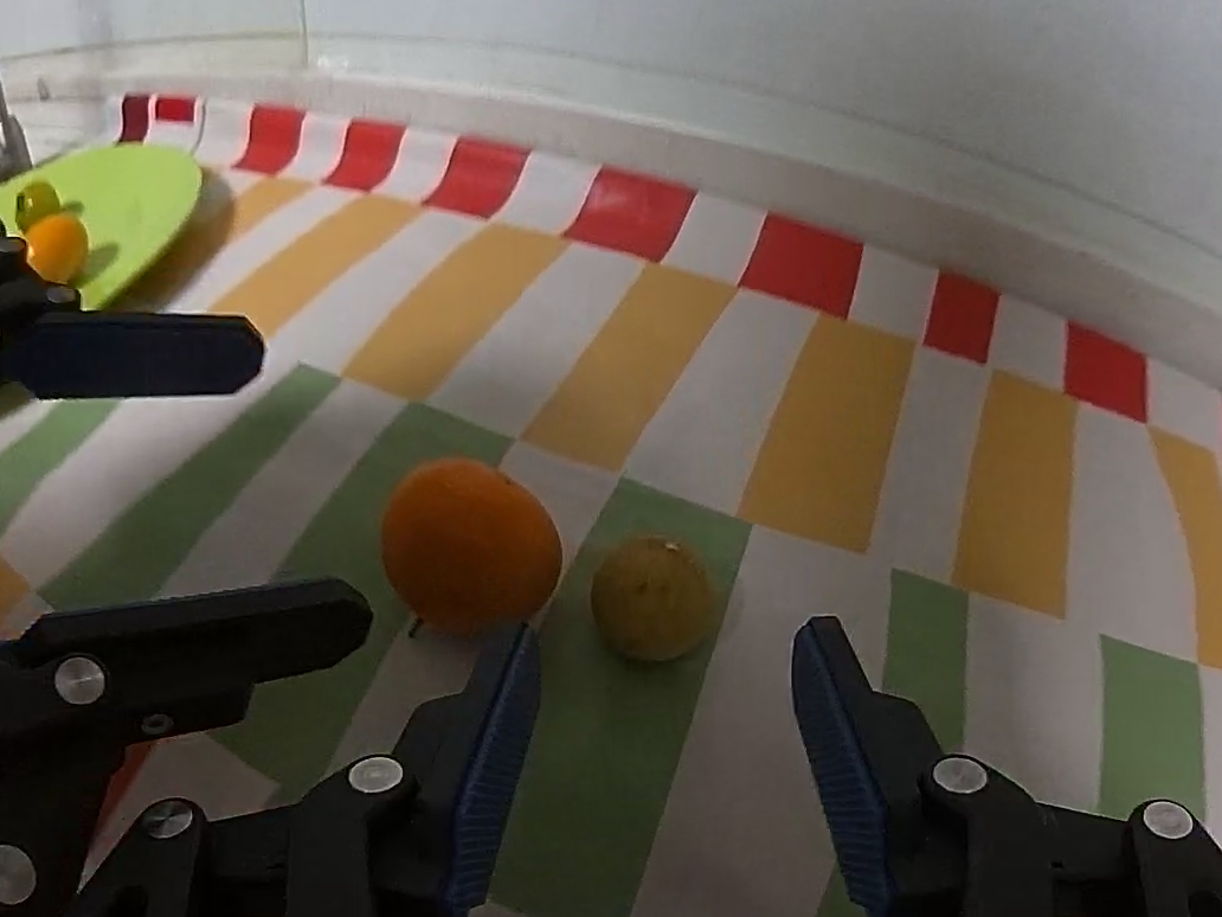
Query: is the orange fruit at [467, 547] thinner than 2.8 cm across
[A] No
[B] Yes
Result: A
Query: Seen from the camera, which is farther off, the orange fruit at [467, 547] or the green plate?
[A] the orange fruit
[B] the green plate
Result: B
